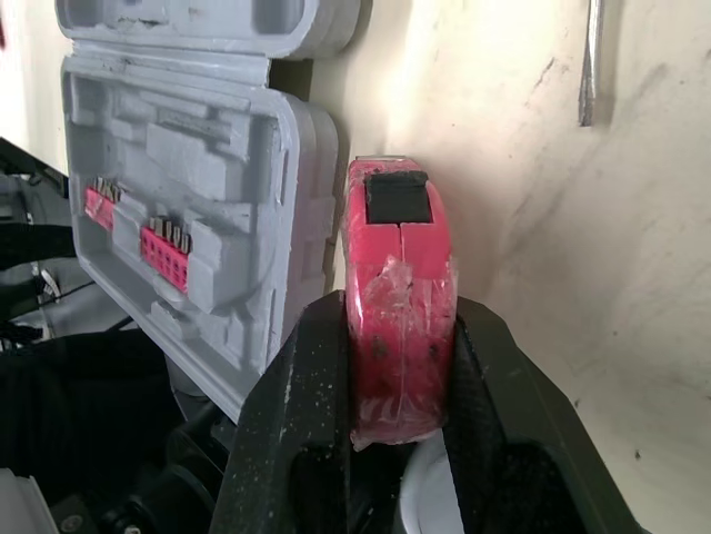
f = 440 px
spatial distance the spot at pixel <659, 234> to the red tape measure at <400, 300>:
2.2 inches.
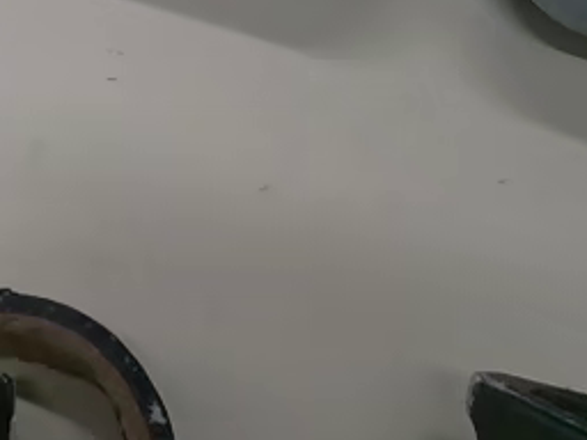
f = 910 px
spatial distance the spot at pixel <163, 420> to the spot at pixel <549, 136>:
2.7 inches.
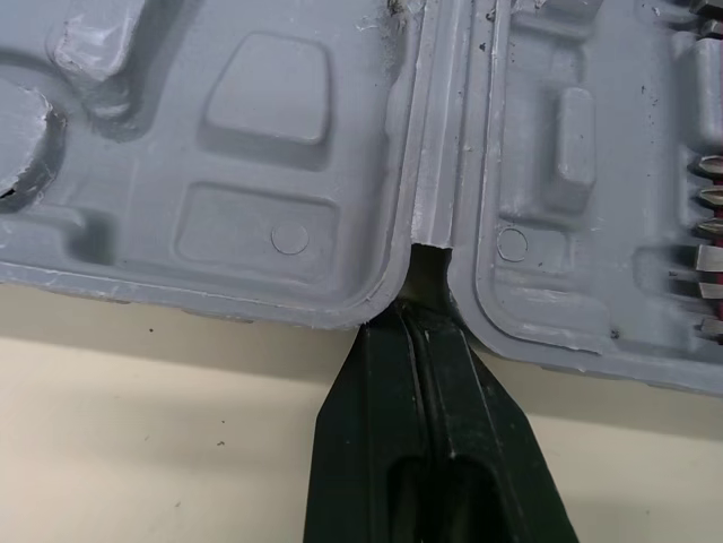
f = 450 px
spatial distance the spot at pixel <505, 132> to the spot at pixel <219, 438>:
3.6 inches.
